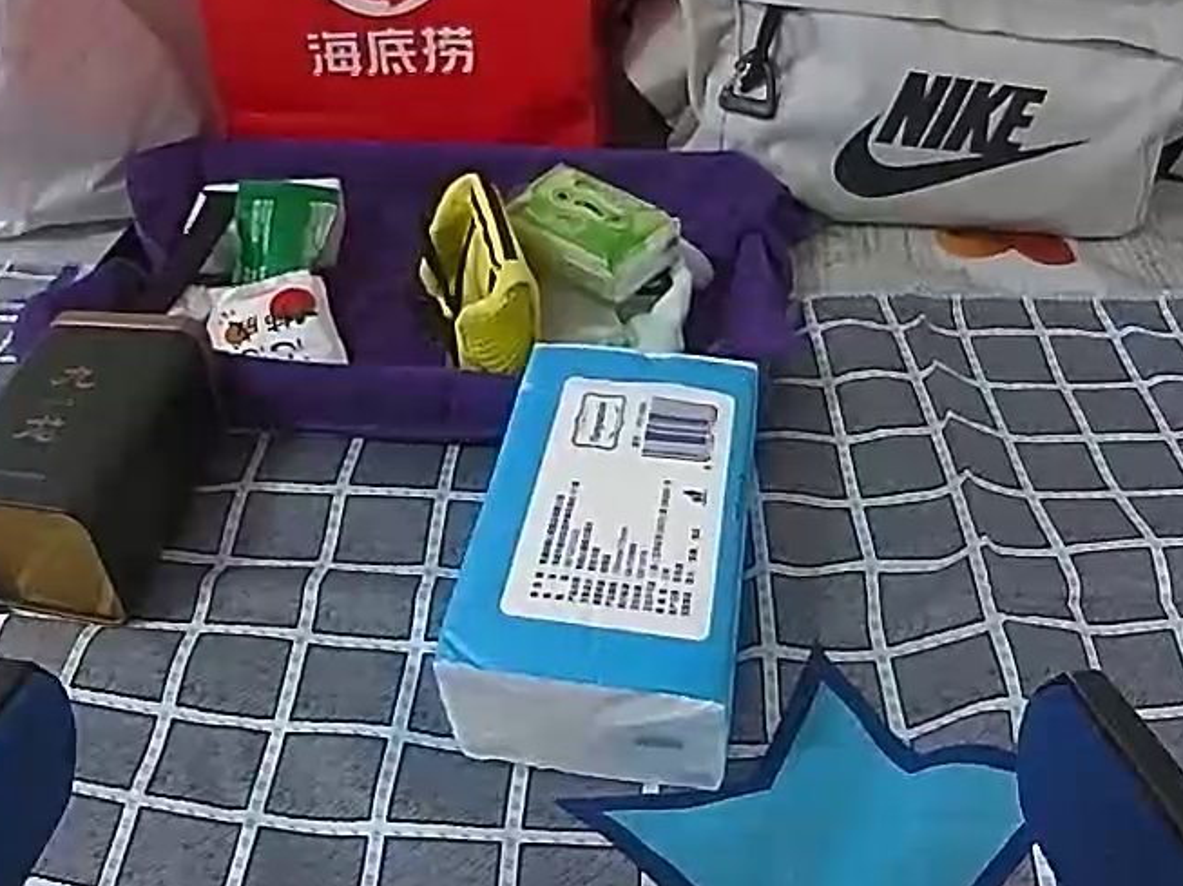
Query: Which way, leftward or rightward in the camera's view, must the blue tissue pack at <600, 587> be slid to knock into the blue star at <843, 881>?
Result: rightward
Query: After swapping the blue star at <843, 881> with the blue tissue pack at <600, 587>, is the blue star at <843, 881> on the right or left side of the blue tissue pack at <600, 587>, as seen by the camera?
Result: left
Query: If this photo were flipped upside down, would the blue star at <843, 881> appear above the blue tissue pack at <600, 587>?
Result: yes
